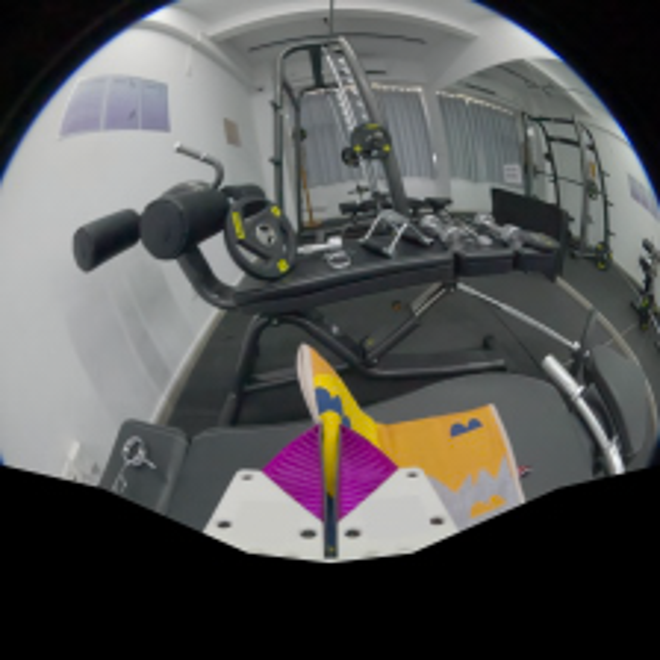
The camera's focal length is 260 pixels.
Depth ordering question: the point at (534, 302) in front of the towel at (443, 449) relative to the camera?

No.

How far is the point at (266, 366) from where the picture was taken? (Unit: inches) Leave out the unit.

53.7

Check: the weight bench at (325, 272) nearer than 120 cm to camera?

Yes.

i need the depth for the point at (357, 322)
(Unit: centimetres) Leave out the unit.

158.2

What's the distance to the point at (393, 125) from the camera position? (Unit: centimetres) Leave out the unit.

331.6

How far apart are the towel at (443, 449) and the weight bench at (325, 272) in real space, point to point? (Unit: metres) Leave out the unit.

0.525

